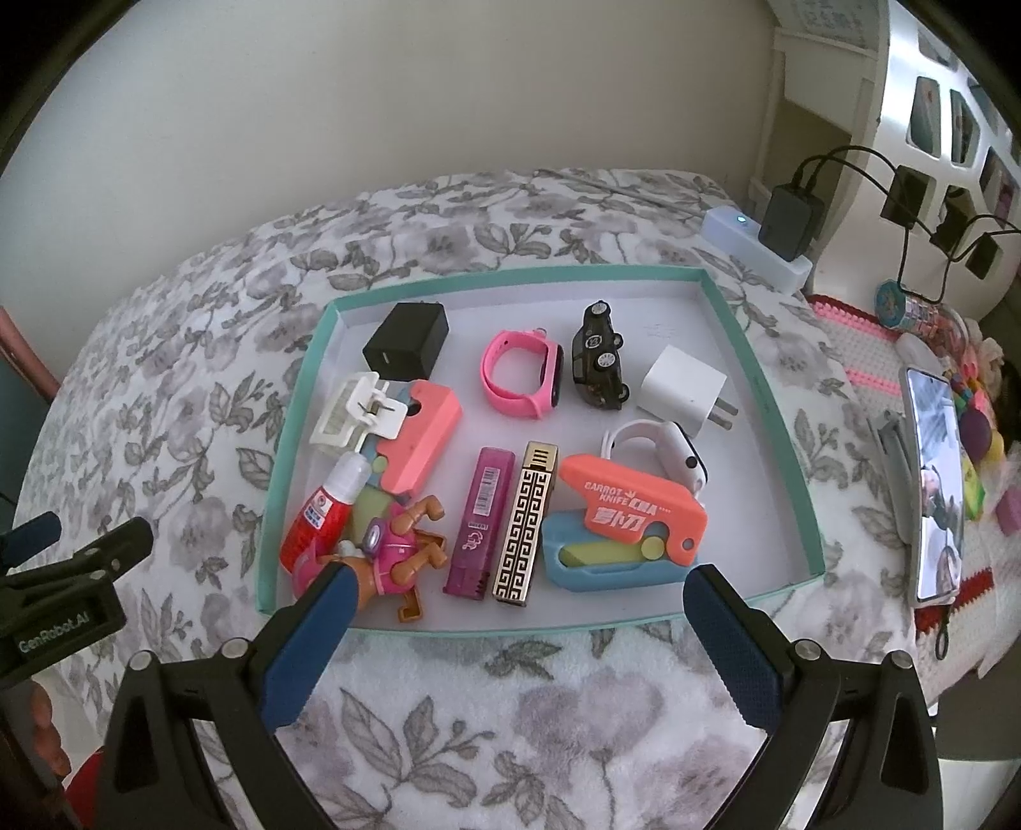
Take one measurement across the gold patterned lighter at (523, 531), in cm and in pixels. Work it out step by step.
Physical size ≈ 8.0 cm
Edge pixels: (506, 604), (545, 443)
Size in pixels = √((545 - 506)² + (604 - 443)²) = 166 px
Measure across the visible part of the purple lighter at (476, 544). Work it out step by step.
Physical size ≈ 8.0 cm
Edge pixels: (462, 598), (502, 449)
Size in pixels = √((502 - 462)² + (598 - 449)²) = 154 px
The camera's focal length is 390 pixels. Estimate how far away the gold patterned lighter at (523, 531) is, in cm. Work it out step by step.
Distance = focal length · physical size / size in pixels = 390 · 8.0 / 166 = 18.8 cm
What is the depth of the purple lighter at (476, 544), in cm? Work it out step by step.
Distance = focal length · physical size / size in pixels = 390 · 8.0 / 154 = 20.3 cm
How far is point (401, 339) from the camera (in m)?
0.233
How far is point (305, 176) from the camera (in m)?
0.421
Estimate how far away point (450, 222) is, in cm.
35.7
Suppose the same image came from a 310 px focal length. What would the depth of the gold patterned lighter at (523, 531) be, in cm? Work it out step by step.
Distance = focal length · physical size / size in pixels = 310 · 8.0 / 166 = 14.9 cm
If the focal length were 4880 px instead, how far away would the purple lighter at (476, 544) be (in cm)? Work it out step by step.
Distance = focal length · physical size / size in pixels = 4880 · 8.0 / 154 = 253.5 cm
